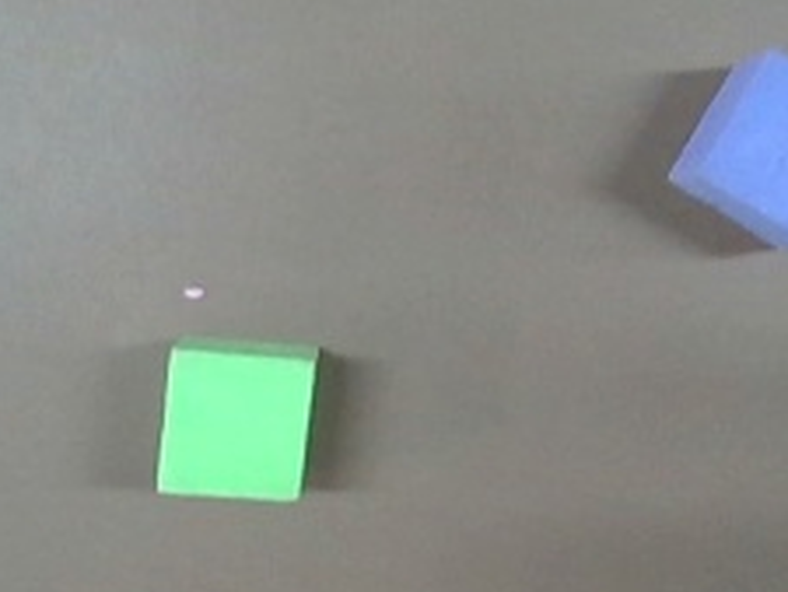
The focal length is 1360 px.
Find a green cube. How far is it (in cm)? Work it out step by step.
Pixel: (239, 401)
Endpoints: (228, 495), (245, 346)
Size in the image = √((245 - 228)² + (495 - 346)²) = 150 px
Actual size ≈ 6.3 cm
Distance = focal length · actual size / size in the image = 1360 · 6.3 / 150 = 57.1 cm
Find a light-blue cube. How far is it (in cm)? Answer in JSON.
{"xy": [782, 148], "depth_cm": 56.2}
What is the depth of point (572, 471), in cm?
62.9
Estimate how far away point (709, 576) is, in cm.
63.6
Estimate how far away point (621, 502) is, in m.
0.631
